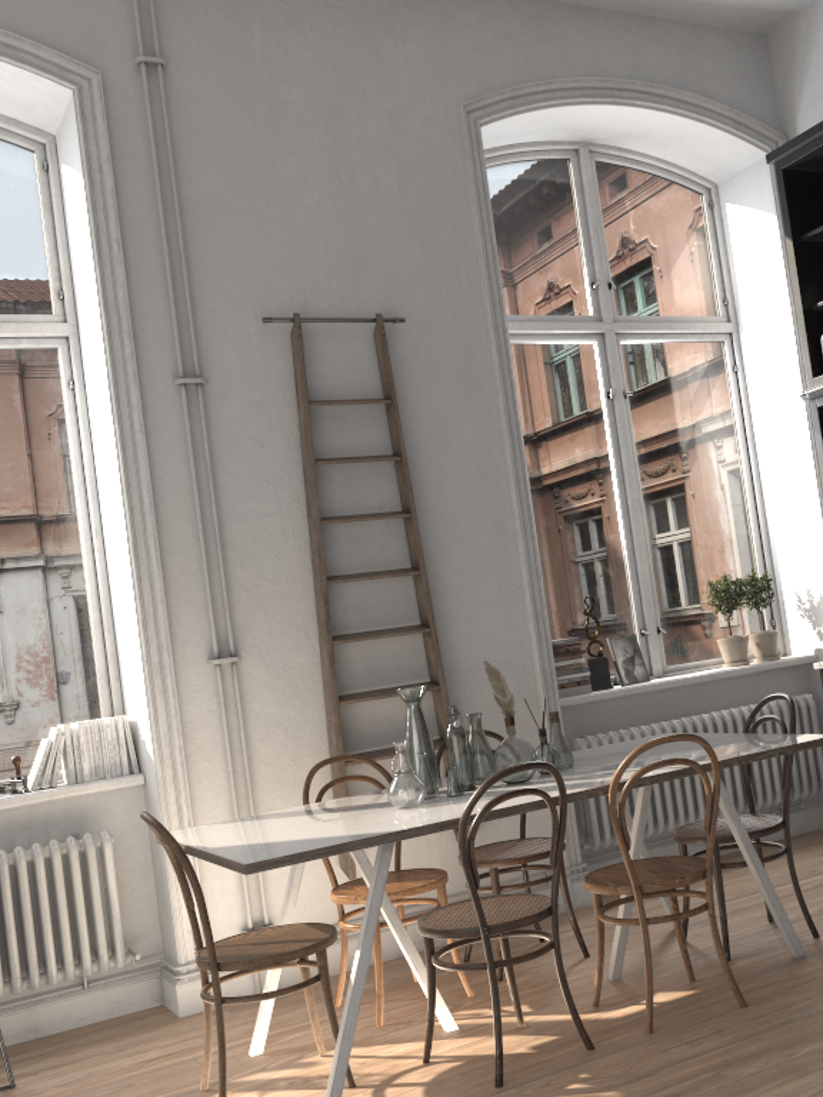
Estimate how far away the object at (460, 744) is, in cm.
448.7
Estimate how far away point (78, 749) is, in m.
5.191
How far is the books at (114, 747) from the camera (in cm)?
529.5
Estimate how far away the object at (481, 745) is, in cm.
460.6
